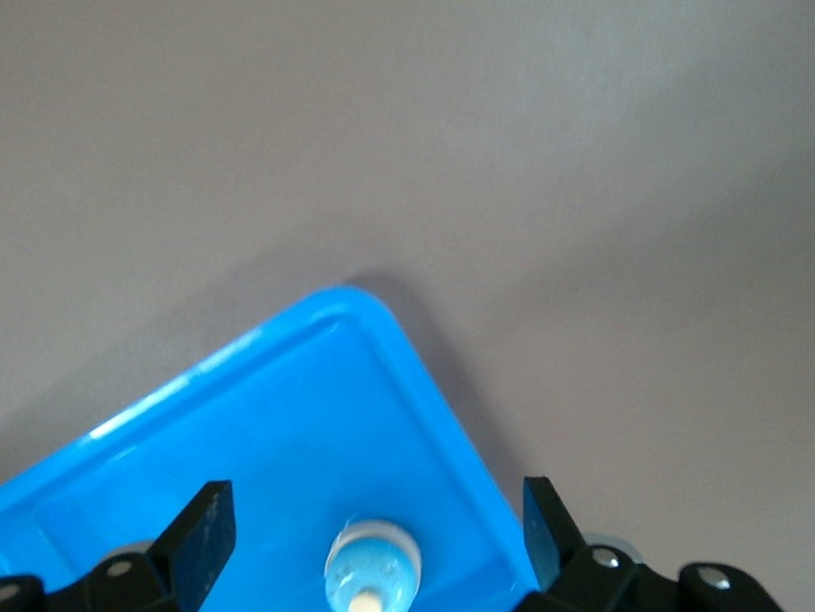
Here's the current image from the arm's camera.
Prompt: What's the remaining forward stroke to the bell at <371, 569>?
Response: Approximately 0.129m.

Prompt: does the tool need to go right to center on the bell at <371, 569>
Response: Nope.

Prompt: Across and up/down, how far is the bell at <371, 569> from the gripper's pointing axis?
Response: 0.012m left, 0.119m down.

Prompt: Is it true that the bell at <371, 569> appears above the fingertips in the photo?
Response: Nope.

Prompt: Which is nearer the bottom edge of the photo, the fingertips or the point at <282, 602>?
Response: The point at <282, 602>.

